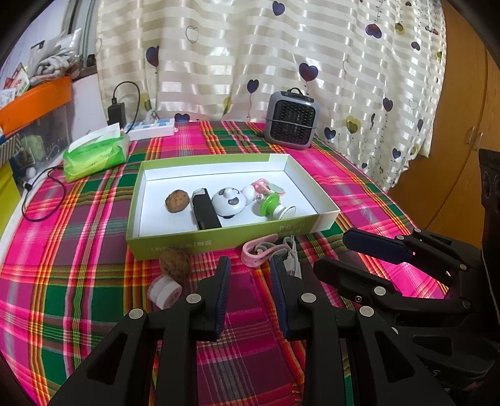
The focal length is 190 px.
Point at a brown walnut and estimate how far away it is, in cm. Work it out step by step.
Pixel: (177, 201)
Opposite edges: (166, 208), (188, 194)
Apparent size = √((188 - 166)² + (208 - 194)²) = 26 px
Real size ≈ 3.1 cm
Depth = focal length · real size / apparent size = 190 · 3.1 / 26 = 22.7 cm
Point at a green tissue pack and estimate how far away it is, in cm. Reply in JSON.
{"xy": [94, 156], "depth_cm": 25.1}
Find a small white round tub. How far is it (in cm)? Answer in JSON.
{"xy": [163, 291], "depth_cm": 12.9}
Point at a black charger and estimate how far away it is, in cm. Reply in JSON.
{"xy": [116, 112], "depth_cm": 33.1}
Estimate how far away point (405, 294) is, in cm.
17.6
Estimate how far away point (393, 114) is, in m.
0.597
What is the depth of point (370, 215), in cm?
28.8
